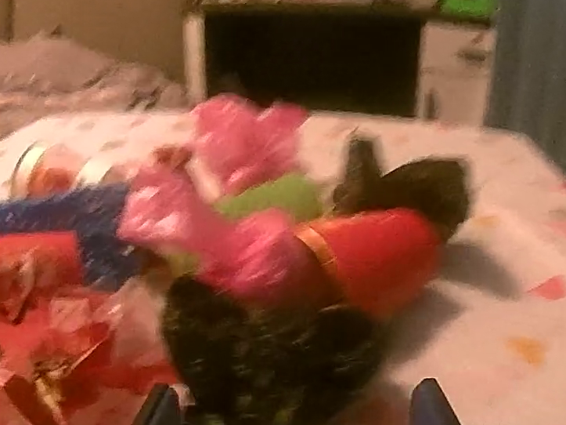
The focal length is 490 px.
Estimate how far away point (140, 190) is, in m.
0.223
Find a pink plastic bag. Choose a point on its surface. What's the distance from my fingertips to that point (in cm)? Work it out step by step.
Where the fingertips would meet: pixel (297, 410), depth ≈ 12.9 cm
Pink plastic bag: pixel (249, 146), depth ≈ 39.8 cm
Forward = object depth − fingertip depth = 39.8 − 12.9 = 26.9 cm
Right of the fingertips ≈ -3.8 cm
Down from the fingertips ≈ -14.6 cm
Straight-line distance = √(forward² + right² + down²) = √(26.9² + (-3.8)² + (-14.6)²) = 30.8 cm
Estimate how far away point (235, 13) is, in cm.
135.3
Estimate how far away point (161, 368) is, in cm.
21.8
